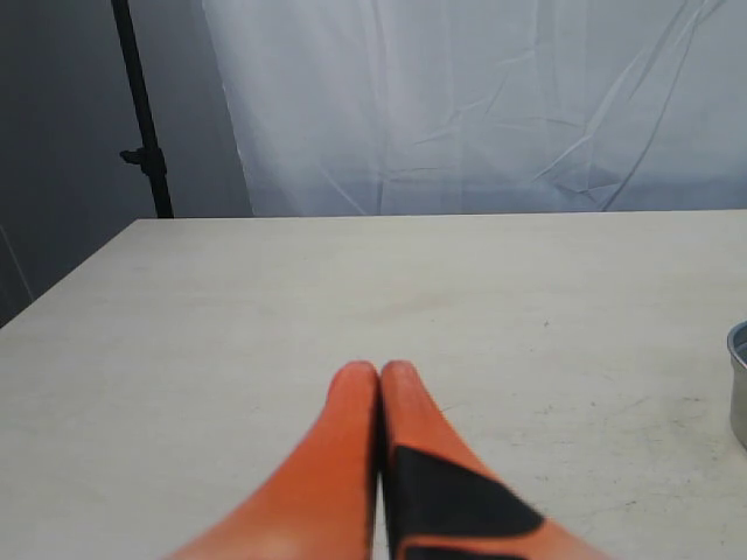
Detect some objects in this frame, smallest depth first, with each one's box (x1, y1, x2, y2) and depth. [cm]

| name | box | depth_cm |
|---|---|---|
| translucent plastic sheet | [203, 0, 747, 216] | 73.0 |
| black metal pole | [111, 0, 174, 218] | 76.5 |

